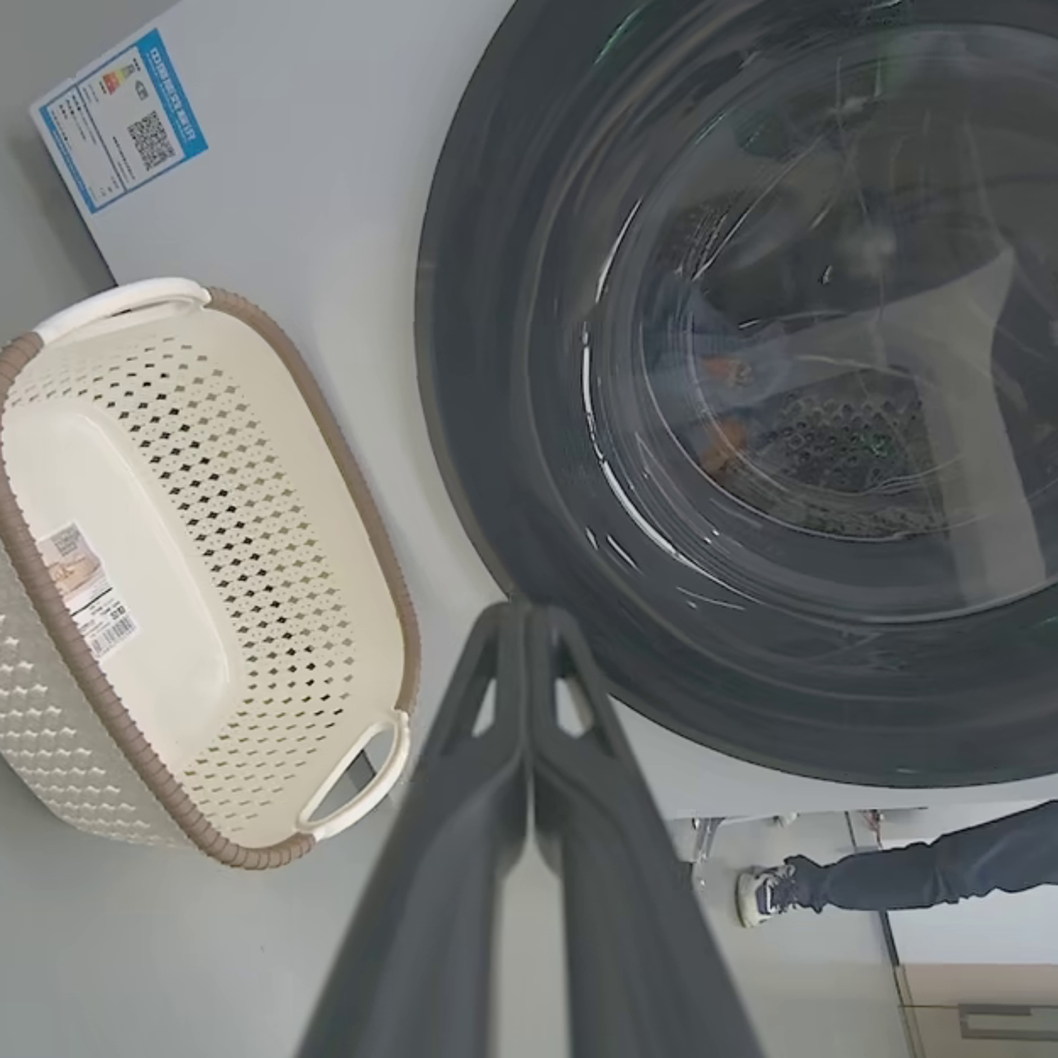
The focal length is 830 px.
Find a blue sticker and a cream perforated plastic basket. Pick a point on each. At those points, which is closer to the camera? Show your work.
Blue sticker: pixel (122, 122), depth ≈ 43.4 cm
Cream perforated plastic basket: pixel (122, 508), depth ≈ 48.9 cm
Compare the depths: 43.4 < 48.9
Closer: blue sticker
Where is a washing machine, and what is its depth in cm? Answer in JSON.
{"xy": [911, 266], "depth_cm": 37.5}
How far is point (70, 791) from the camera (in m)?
0.377
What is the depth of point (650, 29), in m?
0.331
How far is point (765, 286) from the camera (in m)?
0.398
